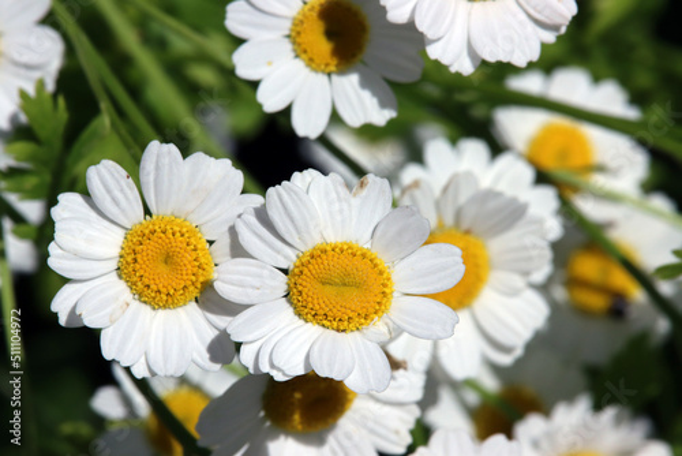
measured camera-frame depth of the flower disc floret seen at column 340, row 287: 104 millimeters
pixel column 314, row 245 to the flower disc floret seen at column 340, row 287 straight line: 5 millimeters
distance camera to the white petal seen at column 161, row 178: 103 millimeters
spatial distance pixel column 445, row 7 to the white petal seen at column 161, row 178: 30 millimeters
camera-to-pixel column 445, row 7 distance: 109 millimeters
